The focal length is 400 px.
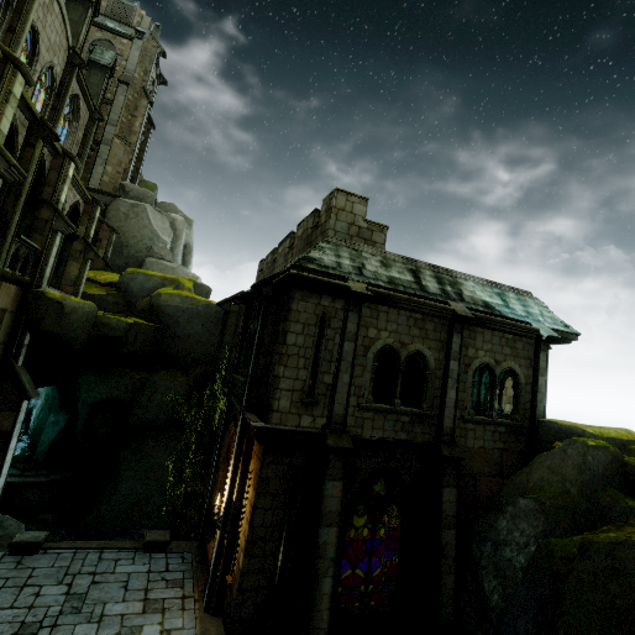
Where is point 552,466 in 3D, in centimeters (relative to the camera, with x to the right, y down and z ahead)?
(678, 424, 1120)

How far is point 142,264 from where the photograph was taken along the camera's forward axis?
29.6 meters

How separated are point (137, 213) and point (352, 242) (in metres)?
23.1

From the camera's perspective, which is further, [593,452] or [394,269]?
[394,269]

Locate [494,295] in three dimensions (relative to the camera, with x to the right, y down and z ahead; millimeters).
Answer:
(6856, -863, 14714)

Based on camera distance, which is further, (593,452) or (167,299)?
(167,299)

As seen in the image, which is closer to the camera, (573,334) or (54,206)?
(573,334)

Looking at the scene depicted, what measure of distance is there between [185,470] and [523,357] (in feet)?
51.9

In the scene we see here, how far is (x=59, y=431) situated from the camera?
2198cm

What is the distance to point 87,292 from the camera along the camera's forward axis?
23.0 metres

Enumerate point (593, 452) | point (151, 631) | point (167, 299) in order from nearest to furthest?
point (593, 452)
point (151, 631)
point (167, 299)

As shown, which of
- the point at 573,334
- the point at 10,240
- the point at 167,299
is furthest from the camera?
the point at 167,299

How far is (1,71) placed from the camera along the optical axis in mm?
10895

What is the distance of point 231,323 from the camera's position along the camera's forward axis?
20643mm

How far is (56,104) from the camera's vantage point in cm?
2200

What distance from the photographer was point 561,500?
10261mm

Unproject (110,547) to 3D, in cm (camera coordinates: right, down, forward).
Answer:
(-715, 797, 1508)

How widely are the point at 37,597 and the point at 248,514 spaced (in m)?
6.31

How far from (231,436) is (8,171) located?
10840mm

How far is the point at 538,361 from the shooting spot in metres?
13.9

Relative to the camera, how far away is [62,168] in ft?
54.3

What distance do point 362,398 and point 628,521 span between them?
6545 millimetres

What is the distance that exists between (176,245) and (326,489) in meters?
30.1
